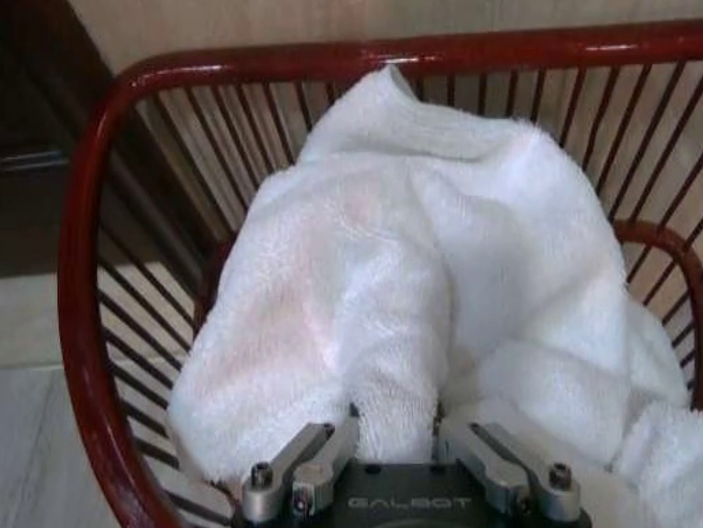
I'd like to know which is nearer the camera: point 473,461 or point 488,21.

Point 473,461.

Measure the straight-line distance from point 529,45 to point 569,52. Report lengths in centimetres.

Approx. 2.2 cm.

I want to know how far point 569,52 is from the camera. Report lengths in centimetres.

Approx. 24.1 cm.

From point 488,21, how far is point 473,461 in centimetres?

Approx. 20.6 cm.

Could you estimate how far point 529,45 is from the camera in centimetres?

Approx. 24.3 cm.

